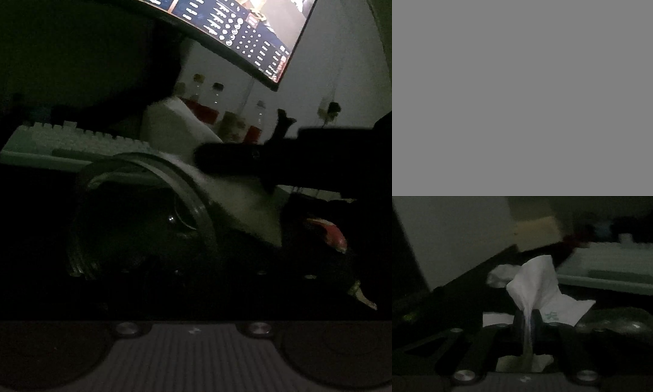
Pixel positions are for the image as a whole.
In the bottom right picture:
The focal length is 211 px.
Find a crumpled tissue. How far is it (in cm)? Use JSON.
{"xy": [502, 273], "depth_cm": 46.0}
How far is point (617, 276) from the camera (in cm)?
32.2
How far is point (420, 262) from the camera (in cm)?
120.0
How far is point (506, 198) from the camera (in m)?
0.805
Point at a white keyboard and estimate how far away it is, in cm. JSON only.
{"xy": [647, 273], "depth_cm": 29.7}
